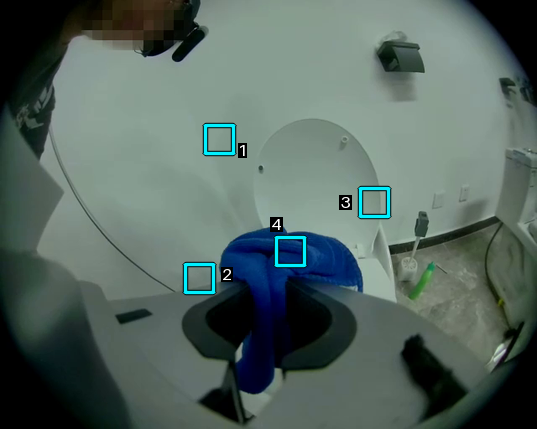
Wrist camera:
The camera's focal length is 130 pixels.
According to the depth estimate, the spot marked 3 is 0.257 m from the camera.
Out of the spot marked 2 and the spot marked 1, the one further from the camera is the spot marked 1.
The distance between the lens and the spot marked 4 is 0.095 m.
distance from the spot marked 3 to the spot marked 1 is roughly 0.777 m
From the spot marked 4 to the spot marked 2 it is 0.665 m.
